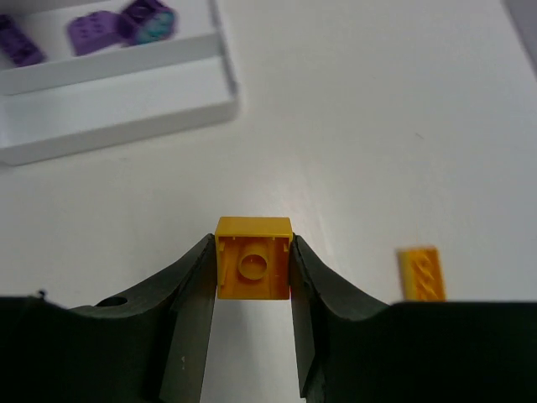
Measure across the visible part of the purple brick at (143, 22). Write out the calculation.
Actual size ≈ 6.1 cm
Opposite edges: (117, 22), (176, 22)
Size in pixels = 176 - 117 = 59 px
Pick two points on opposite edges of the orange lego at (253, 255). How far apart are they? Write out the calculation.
Actual size ≈ 3.4 cm
Opposite edges: (252, 298), (254, 217)
Size in pixels = √((254 - 252)² + (298 - 217)²) = 81 px
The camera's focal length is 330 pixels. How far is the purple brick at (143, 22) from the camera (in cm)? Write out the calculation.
Distance from the camera = focal length · actual size / size in pixels = 330 · 6.1 / 59 = 34.1 cm
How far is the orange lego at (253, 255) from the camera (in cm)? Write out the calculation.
Distance from the camera = focal length · actual size / size in pixels = 330 · 3.4 / 81 = 13.9 cm
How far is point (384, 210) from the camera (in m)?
0.355
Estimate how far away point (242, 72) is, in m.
0.382
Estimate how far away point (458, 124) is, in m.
0.378
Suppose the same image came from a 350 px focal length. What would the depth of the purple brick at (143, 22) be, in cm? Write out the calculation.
Distance from the camera = focal length · actual size / size in pixels = 350 · 6.1 / 59 = 36.2 cm
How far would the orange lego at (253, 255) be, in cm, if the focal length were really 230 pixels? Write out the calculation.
Distance from the camera = focal length · actual size / size in pixels = 230 · 3.4 / 81 = 9.7 cm
